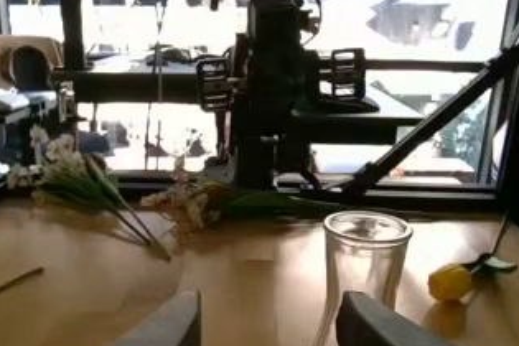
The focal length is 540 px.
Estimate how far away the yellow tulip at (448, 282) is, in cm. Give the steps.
Actual span ≈ 4.0 cm
Edges: (429, 282), (472, 282)
Span in the image = 472 - 429 = 43 px
Distance from the camera = focal length * actual span / span in the image = 540 * 4.0 / 43 = 50.2 cm
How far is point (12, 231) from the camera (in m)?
0.666
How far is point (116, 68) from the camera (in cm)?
117.4
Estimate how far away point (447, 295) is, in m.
0.508
